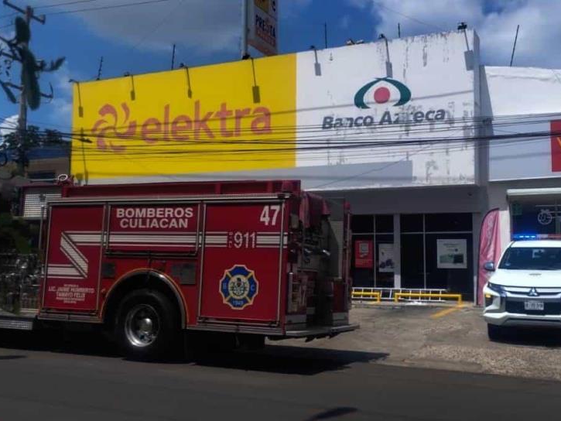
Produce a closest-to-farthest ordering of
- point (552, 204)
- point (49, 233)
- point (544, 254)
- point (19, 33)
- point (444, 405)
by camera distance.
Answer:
1. point (19, 33)
2. point (444, 405)
3. point (49, 233)
4. point (544, 254)
5. point (552, 204)

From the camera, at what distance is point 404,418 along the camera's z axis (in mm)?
7479

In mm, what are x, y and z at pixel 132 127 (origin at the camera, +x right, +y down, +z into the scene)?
(-5330, -3003, 25928)

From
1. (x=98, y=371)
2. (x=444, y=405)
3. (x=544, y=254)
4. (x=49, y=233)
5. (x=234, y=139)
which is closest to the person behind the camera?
(x=444, y=405)

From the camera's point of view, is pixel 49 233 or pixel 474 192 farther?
pixel 474 192

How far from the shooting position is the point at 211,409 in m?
7.84

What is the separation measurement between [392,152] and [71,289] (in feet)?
39.2

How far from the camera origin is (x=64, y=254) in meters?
12.2

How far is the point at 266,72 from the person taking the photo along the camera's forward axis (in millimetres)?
23651

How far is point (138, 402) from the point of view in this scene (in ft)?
26.8

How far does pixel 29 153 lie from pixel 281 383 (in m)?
21.5

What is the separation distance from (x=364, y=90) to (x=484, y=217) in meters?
5.34

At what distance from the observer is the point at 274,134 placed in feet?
76.3

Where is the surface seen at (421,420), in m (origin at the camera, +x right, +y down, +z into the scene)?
(1.46, 2.18, 7.37)

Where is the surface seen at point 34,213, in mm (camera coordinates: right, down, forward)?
(-4362, 62, 12798)

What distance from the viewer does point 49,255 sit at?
483 inches

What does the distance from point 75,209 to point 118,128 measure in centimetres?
1455

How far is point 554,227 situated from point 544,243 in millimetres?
5597

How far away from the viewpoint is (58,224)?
12.3 m

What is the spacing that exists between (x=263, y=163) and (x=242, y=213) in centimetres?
1256

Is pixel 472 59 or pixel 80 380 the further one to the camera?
pixel 472 59

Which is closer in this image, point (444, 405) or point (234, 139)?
point (444, 405)

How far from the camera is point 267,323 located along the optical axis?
10402mm
